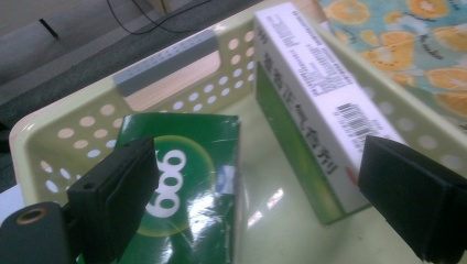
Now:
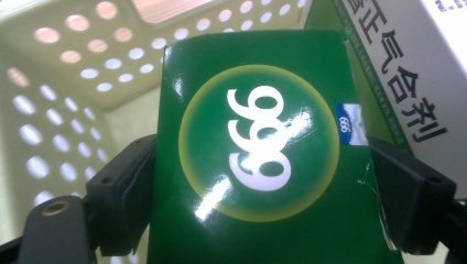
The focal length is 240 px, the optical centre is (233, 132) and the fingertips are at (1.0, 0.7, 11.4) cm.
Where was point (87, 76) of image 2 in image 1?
[92, 155]
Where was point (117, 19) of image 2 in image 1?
[114, 113]
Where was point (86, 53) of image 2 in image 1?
[91, 140]
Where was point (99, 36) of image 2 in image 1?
[101, 127]
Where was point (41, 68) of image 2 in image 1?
[59, 156]
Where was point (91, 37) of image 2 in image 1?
[96, 129]
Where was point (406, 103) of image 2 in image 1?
[317, 149]
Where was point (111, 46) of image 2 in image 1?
[110, 132]
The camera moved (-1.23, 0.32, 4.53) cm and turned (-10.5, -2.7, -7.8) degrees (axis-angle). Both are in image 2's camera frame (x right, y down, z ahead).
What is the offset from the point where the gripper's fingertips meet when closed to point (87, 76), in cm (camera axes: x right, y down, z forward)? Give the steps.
Match in image 1: (92, 155)
Lens distortion: small
Corrected for the turn = (92, 155) rotated by (10.5, 2.7, 7.8) degrees = (107, 93)
Parallax in x = 107 - 87 = 20 px
Pixels from centre = 107 - 233 = -126 px
Depth = (focal length * move right - pixels from centre * move ahead) / parallax = (240 * (-1.23) - (-126) * 4.53) / 20 = (-295.2 - (-570.78)) / 20 = 275.58 / 20 = 13.8 cm
Right of the camera = (x - centre x) * depth / focal length = (87 - 233) * 13.8 / 240 = -8.4 cm
Down from the camera = (y - centre y) * depth / focal length = (76 - 132) * 13.8 / 240 = -3.2 cm
Offset = (right, down, depth) - fingertips = (-8.4, -3.2, 13.8) - (1.0, 0.7, 11.4) = (-9.4, -3.9, 2.4) cm
Between the fingers? no
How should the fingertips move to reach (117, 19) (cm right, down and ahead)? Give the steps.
Match in image 1: (114, 113)
Lens distortion: small
Corrected for the turn = (114, 113) rotated by (10.5, 2.7, 7.8) degrees = (130, 53)
Parallax in y = 53 - 19 = 34 px
Pixels from centre = 53 - 132 = -79 px
Depth = (focal length * move down - pixels from centre * move ahead) / parallax = (240 * 0.32 - (-79) * 4.53) / 34 = (76.8 - (-357.87)) / 34 = 434.67 / 34 = 12.8 cm
Right of the camera = (x - centre x) * depth / focal length = (117 - 233) * 12.8 / 240 = -6.2 cm
Down from the camera = (y - centre y) * depth / focal length = (19 - 132) * 12.8 / 240 = -6.0 cm
Offset = (right, down, depth) - fingertips = (-6.2, -6.0, 12.8) - (1.0, 0.7, 11.4) = (-7.2, -6.7, 1.4) cm
Between the fingers? no
